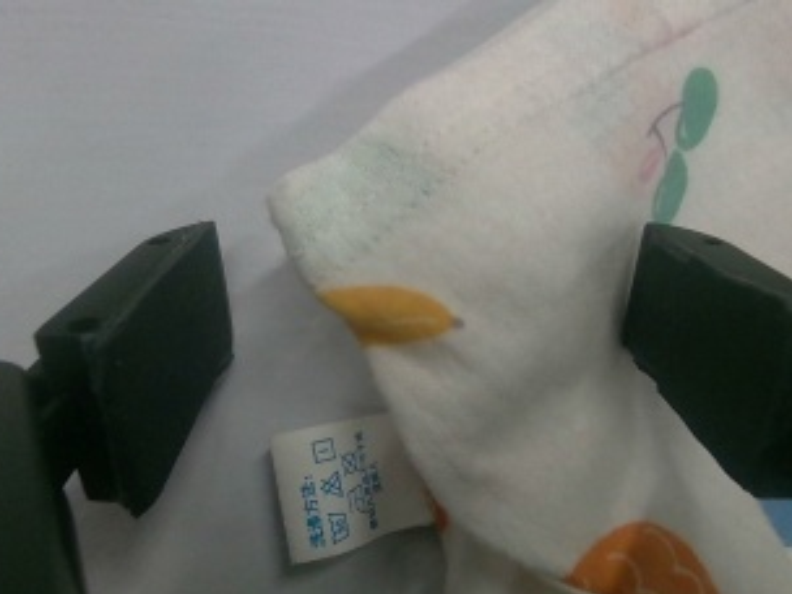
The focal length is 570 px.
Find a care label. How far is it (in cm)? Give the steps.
Pixel: (347, 504)
Opposite edges: (336, 423), (363, 543)
Span in pixels = sqrt((363 - 336)**2 + (543 - 423)**2) = 123 px
Physical span ~ 2.0 cm
Distance = focal length * physical span / span in pixels = 570 * 2.0 / 123 = 9.3 cm
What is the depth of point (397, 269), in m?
0.081
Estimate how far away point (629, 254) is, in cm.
8.7
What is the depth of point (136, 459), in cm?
6.7
